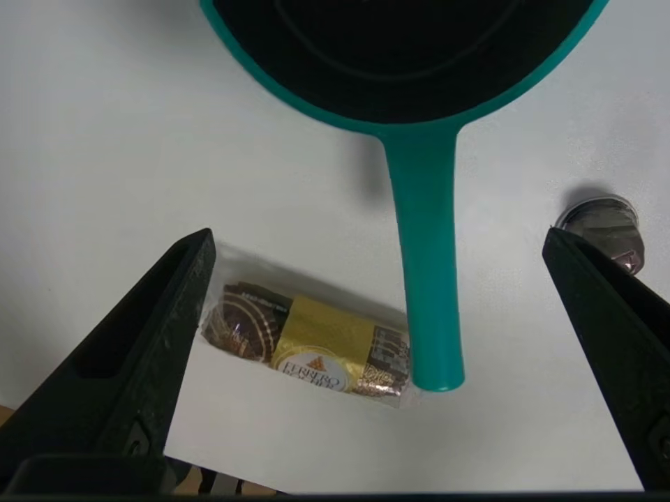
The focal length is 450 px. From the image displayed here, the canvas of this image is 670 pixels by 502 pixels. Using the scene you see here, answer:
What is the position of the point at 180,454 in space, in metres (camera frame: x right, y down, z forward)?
(-0.105, 0.139, 0.305)

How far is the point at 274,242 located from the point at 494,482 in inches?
8.59

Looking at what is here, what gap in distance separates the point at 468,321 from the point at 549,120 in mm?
106

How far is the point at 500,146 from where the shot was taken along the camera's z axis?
0.19m

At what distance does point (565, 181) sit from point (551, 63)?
3.69 inches

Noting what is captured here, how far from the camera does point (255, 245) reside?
22.4cm

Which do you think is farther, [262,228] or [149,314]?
[262,228]

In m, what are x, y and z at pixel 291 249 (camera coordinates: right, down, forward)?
(-0.021, -0.001, 0.224)

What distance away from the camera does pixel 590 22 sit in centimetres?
11.1

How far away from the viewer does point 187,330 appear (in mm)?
100

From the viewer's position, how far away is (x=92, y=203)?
22.1 cm

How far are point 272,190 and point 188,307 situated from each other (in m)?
0.12

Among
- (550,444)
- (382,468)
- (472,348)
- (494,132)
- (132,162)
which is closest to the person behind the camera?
(494,132)

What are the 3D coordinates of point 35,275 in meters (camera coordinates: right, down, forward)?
(-0.162, 0.013, 0.245)

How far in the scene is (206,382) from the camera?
27.1 cm

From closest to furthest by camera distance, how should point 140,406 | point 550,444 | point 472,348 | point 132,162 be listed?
point 140,406
point 132,162
point 472,348
point 550,444

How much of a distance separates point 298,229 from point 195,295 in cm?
11.5

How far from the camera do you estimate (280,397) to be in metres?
0.27

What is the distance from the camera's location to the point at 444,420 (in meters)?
0.27

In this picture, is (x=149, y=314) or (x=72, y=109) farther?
(x=72, y=109)

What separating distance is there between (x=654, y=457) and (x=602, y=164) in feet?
0.48

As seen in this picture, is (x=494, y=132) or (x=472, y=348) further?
(x=472, y=348)

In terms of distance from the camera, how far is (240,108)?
0.19 metres
